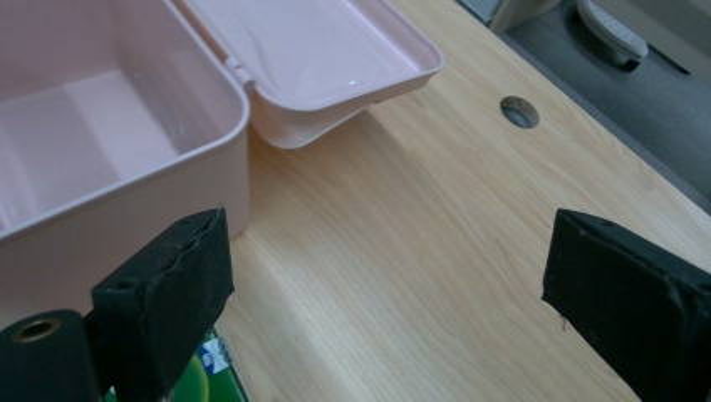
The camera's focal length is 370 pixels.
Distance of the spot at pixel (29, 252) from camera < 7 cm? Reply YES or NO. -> NO
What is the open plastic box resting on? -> The open plastic box is resting on a wooden tabletop.
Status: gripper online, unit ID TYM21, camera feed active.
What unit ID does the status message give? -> TYM21
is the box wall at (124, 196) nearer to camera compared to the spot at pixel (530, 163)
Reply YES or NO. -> YES
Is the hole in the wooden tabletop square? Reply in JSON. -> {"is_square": false, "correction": "The hole in the tabletop is round."}
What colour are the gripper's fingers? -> Black
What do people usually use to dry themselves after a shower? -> A towel
